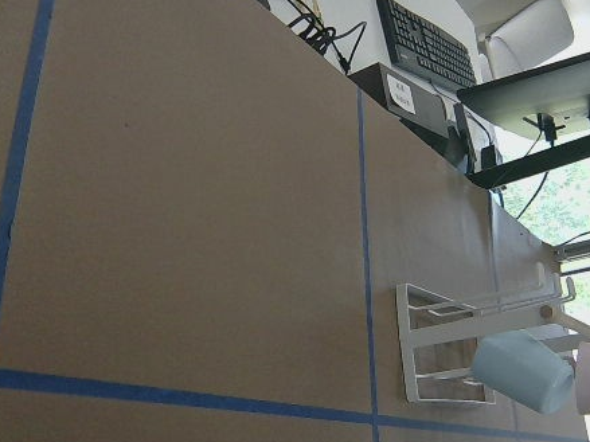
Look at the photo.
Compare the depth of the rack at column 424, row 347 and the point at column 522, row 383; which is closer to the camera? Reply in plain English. The point at column 522, row 383, by the look of it.
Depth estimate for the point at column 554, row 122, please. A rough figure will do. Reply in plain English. Approximately 1.15 m.
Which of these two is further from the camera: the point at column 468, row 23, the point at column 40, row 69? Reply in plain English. The point at column 468, row 23 is further away.
